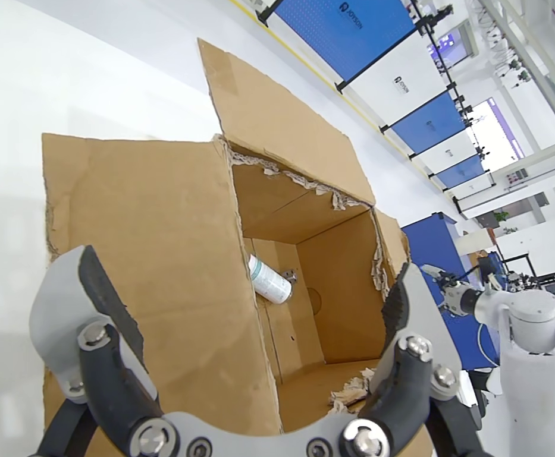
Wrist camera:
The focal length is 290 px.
Which is farther away in this picture, the spot at pixel x=358, y=32 or the spot at pixel x=30, y=186? Reply in plain English.
=> Of the spot at pixel x=358, y=32 and the spot at pixel x=30, y=186, the more distant from the viewpoint is the spot at pixel x=358, y=32.
Guess how far the spot at pixel x=141, y=152 is from the lens. (in metres) No need to be exact. Reply in plain English.
=> Relative to the camera, the spot at pixel x=141, y=152 sits at a depth of 0.2 meters.
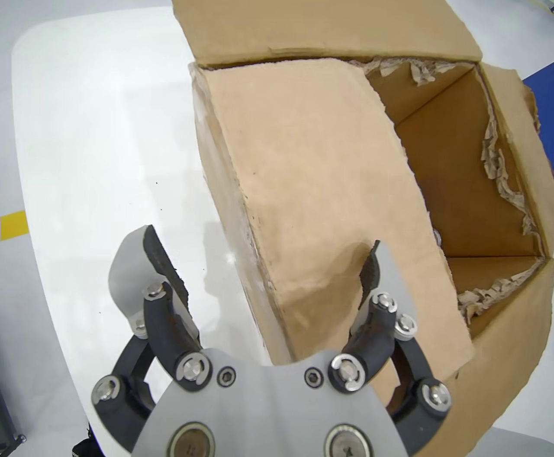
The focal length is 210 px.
Which is farther away in this picture, the spot at pixel x=242, y=136 or the spot at pixel x=450, y=56? Reply in plain English.
=> Of the spot at pixel x=242, y=136 and the spot at pixel x=450, y=56, the more distant from the viewpoint is the spot at pixel x=450, y=56.
